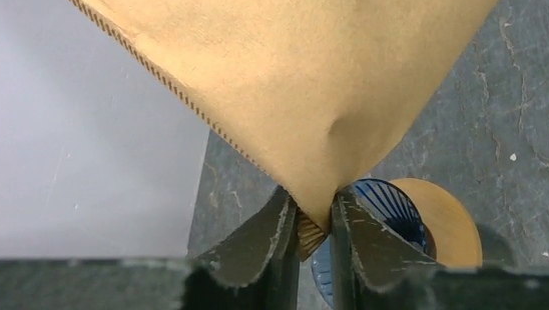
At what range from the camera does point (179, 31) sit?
0.104 m

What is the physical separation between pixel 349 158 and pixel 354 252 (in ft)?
0.135

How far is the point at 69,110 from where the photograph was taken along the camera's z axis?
68.4 centimetres

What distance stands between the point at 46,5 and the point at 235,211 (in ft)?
1.396

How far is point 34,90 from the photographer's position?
0.654m

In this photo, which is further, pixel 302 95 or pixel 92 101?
pixel 92 101

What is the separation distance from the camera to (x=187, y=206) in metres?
0.805

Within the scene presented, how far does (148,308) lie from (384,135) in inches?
3.87

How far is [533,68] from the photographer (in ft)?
1.397

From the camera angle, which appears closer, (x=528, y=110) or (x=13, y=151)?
(x=528, y=110)

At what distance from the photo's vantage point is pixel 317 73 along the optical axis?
10.7 cm

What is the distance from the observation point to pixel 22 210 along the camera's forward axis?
0.636m

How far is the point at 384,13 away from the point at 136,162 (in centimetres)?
68.8

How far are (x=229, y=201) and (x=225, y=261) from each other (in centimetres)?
66.6

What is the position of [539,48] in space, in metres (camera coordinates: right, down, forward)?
(0.282, -0.113, 0.426)

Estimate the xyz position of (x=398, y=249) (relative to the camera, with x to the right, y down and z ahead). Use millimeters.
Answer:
(23, 18, 80)

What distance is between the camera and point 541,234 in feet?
1.260

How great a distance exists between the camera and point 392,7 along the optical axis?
4.42 inches

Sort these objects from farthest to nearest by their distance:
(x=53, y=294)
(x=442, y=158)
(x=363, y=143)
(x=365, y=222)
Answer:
(x=442, y=158) > (x=363, y=143) > (x=365, y=222) > (x=53, y=294)

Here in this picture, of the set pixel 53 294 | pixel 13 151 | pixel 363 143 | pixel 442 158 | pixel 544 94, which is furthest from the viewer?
pixel 13 151

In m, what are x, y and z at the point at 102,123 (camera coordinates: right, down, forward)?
(-0.270, -0.051, 0.716)

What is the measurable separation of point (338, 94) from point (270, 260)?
0.049 meters

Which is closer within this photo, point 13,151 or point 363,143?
point 363,143
